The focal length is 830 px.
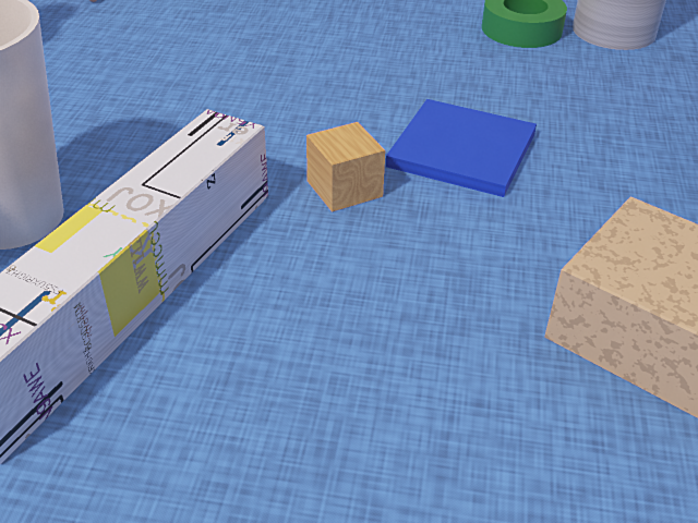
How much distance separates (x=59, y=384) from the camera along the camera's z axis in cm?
33.4

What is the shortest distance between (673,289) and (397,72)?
0.278m

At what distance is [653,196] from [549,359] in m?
0.145

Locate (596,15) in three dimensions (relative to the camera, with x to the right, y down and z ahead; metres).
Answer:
(0.173, -0.172, 0.581)

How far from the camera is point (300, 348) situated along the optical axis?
14.42 inches

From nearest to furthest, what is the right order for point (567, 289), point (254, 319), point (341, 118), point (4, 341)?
point (4, 341) < point (567, 289) < point (254, 319) < point (341, 118)

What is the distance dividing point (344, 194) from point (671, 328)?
0.594 ft

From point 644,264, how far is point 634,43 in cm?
29.3

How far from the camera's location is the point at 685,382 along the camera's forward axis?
13.16 inches

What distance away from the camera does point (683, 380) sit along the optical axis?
0.334m

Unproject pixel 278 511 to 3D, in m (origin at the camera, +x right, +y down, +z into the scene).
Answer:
(-0.026, 0.092, 0.305)

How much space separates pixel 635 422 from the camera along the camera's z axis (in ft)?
1.110

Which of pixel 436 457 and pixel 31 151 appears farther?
pixel 31 151

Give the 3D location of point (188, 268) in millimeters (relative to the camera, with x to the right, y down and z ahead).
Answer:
(-77, 3, 397)

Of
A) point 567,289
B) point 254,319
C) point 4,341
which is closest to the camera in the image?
point 4,341

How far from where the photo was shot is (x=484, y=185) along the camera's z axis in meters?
0.453

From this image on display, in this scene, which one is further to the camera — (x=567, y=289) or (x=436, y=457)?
(x=567, y=289)

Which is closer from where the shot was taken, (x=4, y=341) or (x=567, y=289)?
(x=4, y=341)

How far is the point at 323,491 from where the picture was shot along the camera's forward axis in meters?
0.311

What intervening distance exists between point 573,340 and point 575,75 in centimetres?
25.8

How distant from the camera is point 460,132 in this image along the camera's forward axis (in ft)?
1.600

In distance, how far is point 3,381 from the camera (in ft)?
0.997
